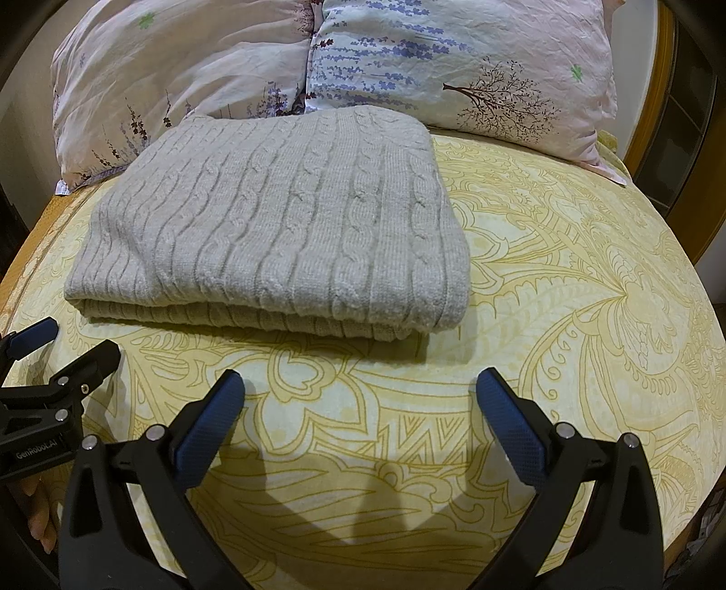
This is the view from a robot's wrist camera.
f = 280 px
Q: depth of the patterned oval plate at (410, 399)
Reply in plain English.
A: I can't tell, because I don't see any patterned oval plate.
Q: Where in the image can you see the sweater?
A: (282, 227)
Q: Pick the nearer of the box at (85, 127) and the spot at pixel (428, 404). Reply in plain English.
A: I'd need a view that shows the box, and this one doesn't.
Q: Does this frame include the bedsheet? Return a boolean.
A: true
